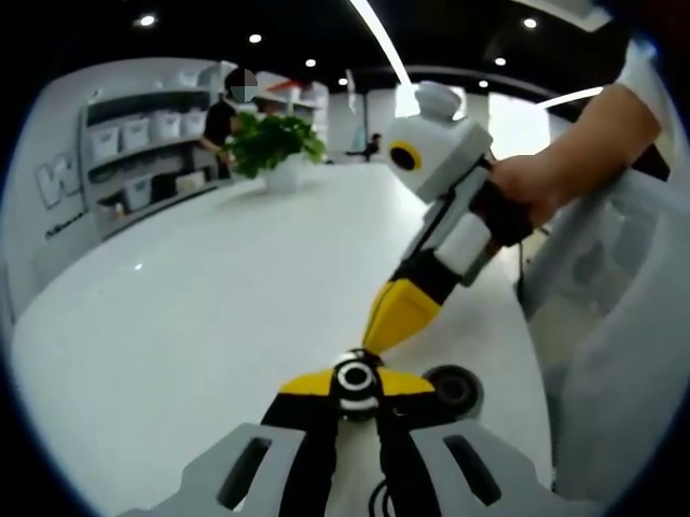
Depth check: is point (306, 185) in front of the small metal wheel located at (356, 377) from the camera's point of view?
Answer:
no
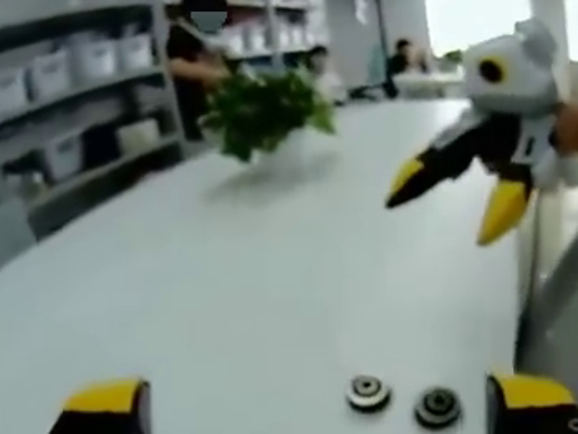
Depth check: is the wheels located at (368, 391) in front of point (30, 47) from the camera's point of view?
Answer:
yes
